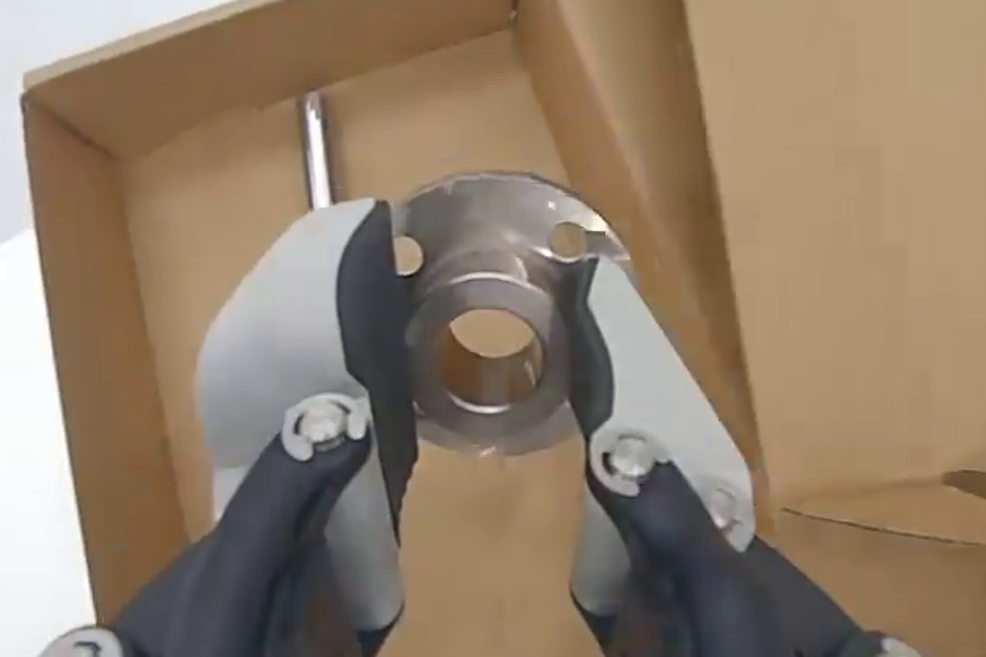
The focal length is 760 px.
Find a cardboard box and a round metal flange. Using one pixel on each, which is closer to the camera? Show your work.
Cardboard box: pixel (975, 140), depth: about 23.9 cm
Round metal flange: pixel (493, 238), depth: about 12.5 cm
Comparison: 12.5 < 23.9
Answer: round metal flange
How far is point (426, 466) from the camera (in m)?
0.314
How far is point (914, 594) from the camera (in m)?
0.233
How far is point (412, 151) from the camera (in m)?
0.342
